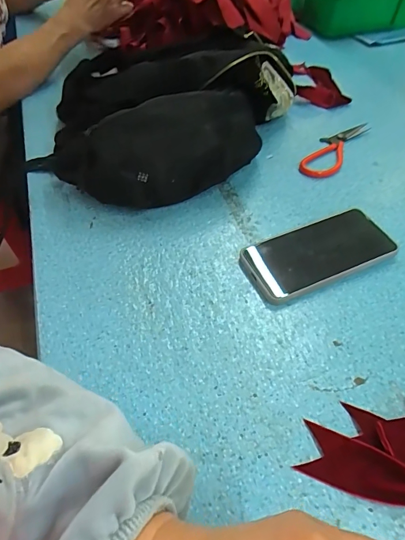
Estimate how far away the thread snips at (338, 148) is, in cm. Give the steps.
Edge pixels: (365, 123), (316, 178)
True span across the view ≈ 10.9 cm
Span in the image = √((365 − 316)² + (178 − 123)²) = 74 px
Focal length ≈ 380 px
Depth = focal length × true span ÷ span in the image = 380 × 10.9 ÷ 74 = 56.0 cm
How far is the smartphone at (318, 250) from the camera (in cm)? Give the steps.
Edge pixels: (251, 283), (380, 228)
True span across the view ≈ 15.5 cm
Span in the image = √((380 − 251)² + (283 − 228)²) = 140 px
Depth = focal length × true span ÷ span in the image = 380 × 15.5 ÷ 140 = 42.1 cm
